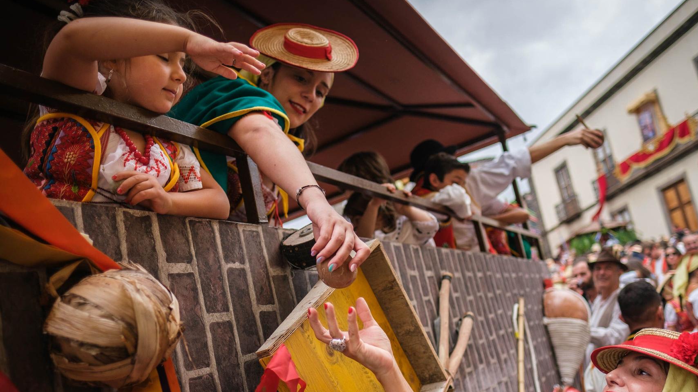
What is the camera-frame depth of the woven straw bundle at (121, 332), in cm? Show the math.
Edge pixels: (44, 323), (182, 323)
Actual size parallel to the image plane ≈ 31.0 cm
Apparent size = 182 − 44 = 138 px
Focal length ≈ 480 px
Depth = focal length × actual size ÷ apparent size = 480 × 31.0 ÷ 138 = 107.8 cm
